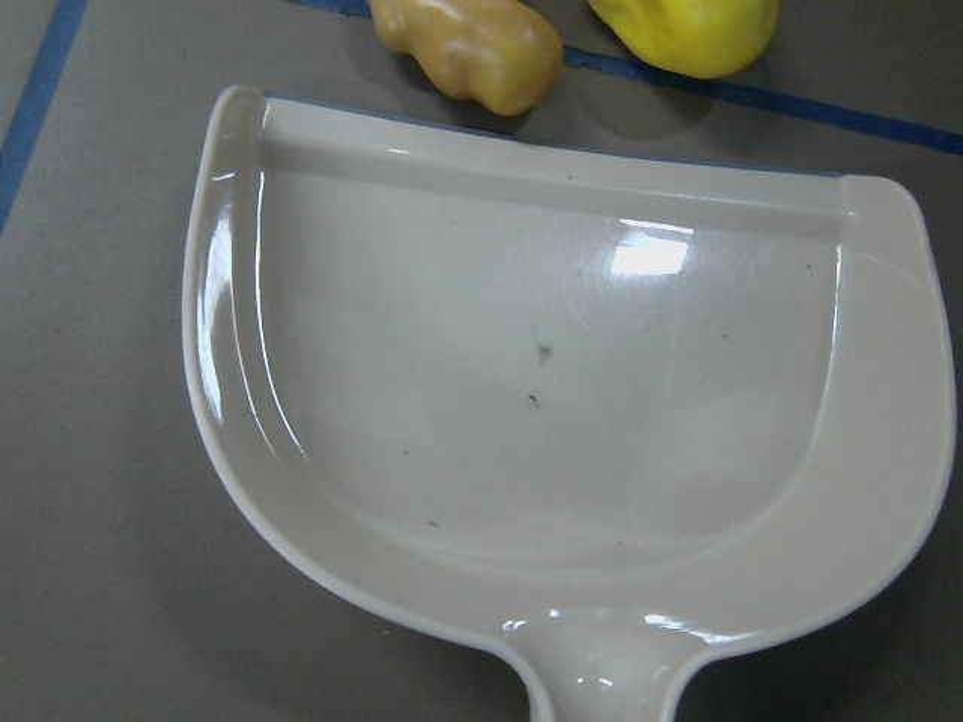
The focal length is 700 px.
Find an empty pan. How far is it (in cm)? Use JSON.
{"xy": [555, 406], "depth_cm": 23.2}
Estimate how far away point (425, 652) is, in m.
0.209
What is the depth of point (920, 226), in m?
0.262
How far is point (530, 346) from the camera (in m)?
0.236
